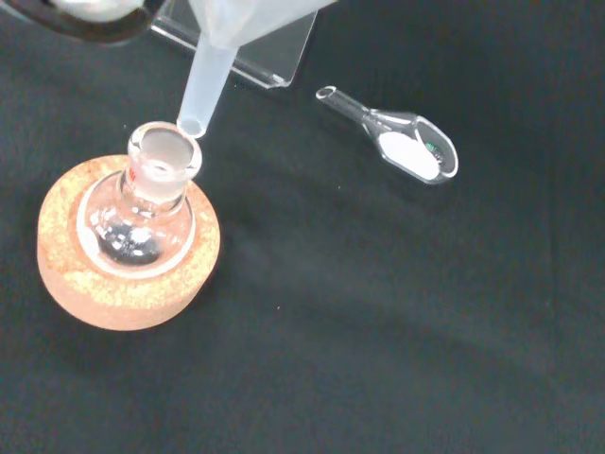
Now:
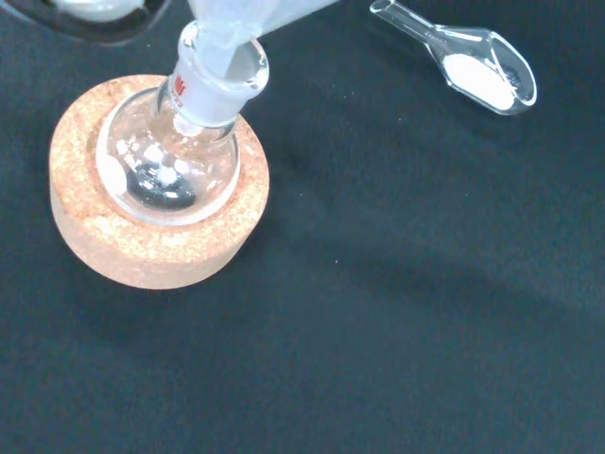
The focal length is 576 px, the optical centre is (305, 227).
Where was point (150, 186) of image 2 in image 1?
[120, 247]
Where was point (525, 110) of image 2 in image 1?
[448, 180]
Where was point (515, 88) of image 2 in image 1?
[440, 161]
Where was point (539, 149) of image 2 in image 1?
[460, 213]
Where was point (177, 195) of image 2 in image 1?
[142, 253]
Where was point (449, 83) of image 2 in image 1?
[383, 156]
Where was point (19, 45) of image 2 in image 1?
[17, 128]
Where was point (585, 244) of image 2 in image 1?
[498, 295]
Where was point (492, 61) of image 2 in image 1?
[416, 140]
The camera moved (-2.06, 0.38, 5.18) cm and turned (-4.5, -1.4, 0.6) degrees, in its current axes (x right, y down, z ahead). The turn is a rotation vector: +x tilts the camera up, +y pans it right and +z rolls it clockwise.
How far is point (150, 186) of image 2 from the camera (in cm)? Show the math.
Same point in image 1: (120, 247)
Lens distortion: small
With the camera's turn undone = (120, 247) rotated by (4.5, 1.4, -0.6) degrees = (135, 204)
Parallax in y = 204 - 186 = 18 px
Pixels from centre = 204 - 227 = -23 px
Depth = (focal length * move down - pixels from centre * move ahead) / parallax = (576 * 0.38 - (-23) * 5.18) / 18 = (218.88 - (-119.14)) / 18 = 338.02 / 18 = 18.8 cm
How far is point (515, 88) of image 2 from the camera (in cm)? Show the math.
Same point in image 1: (440, 161)
Lens distortion: small
With the camera's turn undone = (440, 161) rotated by (4.5, 1.4, -0.6) degrees = (456, 113)
Parallax in x = 456 - 515 = -59 px
Pixels from centre = 456 - 305 = 151 px
Depth = (focal length * move right - pixels from centre * move ahead) / parallax = (576 * (-2.06) - 151 * 5.18) / (-59) = (-1186.56 - 782.18) / (-59) = -1968.74 / (-59) = 33.4 cm
